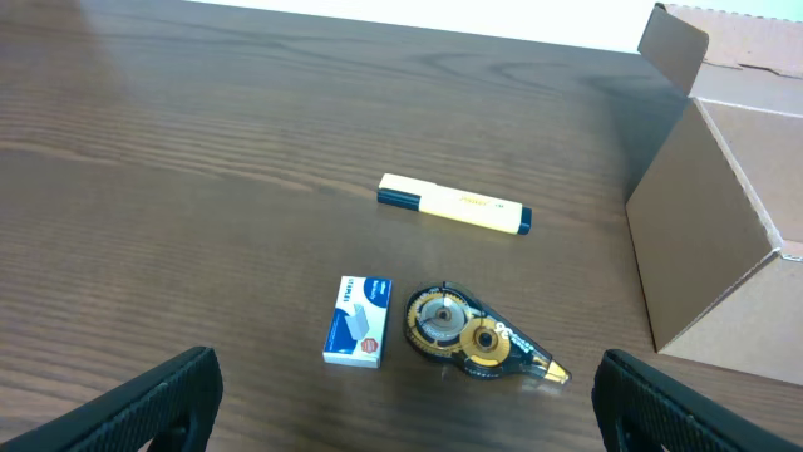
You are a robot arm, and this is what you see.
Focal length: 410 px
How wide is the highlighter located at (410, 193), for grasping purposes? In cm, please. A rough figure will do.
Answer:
Around 2 centimeters.
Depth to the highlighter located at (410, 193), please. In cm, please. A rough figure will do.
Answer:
Around 31 centimeters.
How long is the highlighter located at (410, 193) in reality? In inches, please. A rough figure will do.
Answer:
Around 5 inches.
